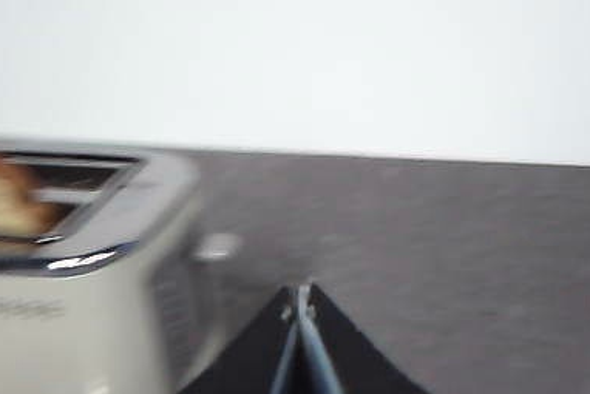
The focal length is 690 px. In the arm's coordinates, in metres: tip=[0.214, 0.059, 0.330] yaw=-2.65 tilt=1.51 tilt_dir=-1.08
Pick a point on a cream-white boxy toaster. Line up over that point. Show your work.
Cream-white boxy toaster: pixel (10, 311)
Where the gripper would land: below the picture
Error right in the picture: about -0.189 m
Error up in the picture: about 0.259 m
Picture right, in the arm's axes = (cos(yaw), sin(yaw)) = (cos(-2.65), sin(-2.65)) = (-0.882, -0.472)
Picture up, in the arm's axes = (-sin(yaw), cos(yaw)) = (0.472, -0.882)
Move = error right * picture right + error up * picture up = -0.189 * (-0.882, -0.472) + 0.259 * (0.472, -0.882) = (0.289, -0.139) m
New position = tip + move = (0.214, 0.059) + (0.289, -0.139) = (0.503, -0.080) m
Distance to move = sqrt(0.289^2 + (-0.139)^2) = 0.321 m
Lined up before the move (within 0.02 m)? 0.321 >= 0.02, so no
